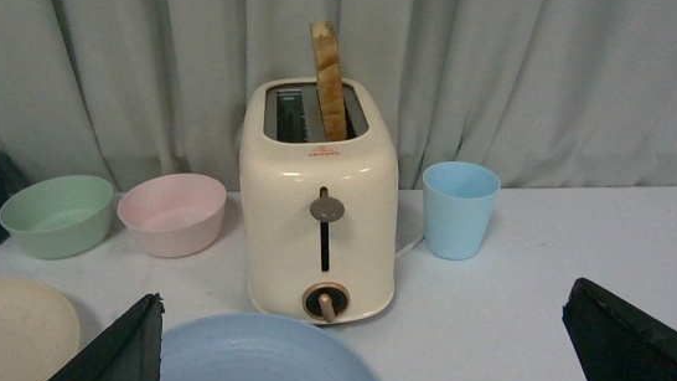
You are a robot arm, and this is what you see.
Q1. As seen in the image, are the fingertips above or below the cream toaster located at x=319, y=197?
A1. below

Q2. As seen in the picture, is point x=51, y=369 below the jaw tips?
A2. yes

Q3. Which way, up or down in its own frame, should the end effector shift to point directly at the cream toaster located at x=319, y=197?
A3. down

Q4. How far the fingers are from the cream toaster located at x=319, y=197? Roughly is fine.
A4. roughly 25 centimetres

